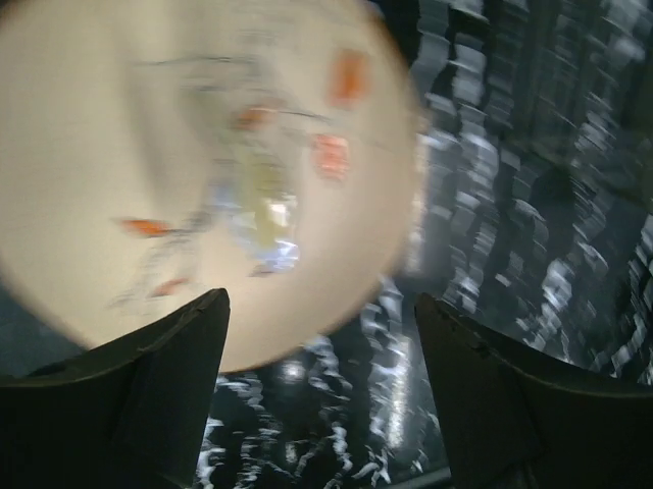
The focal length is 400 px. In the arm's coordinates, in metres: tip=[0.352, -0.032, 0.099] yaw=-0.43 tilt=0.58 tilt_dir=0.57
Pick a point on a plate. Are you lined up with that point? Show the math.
Plate: pixel (107, 168)
Going straight down, the gripper lands at: (275, 230)
Gap right in the picture ≈ -0.077 m
Gap up in the picture ≈ 0.038 m
Picture right, in the arm's axes = (cos(yaw), sin(yaw)) = (cos(-0.43), sin(-0.43)) = (0.909, -0.417)
Picture up, in the arm's axes = (-sin(yaw), cos(yaw)) = (0.417, 0.909)
Move = gap right × picture right + gap up × picture up = -0.077 × (0.909, -0.417) + 0.038 × (0.417, 0.909) = (-0.054, 0.067) m
New position = tip + move = (0.352, -0.032) + (-0.054, 0.067) = (0.298, 0.035) m
Length of the move = √((-0.054)² + 0.067²) = 0.086 m
Lined up (within 0.02 m)? 0.086 ≥ 0.02, so no
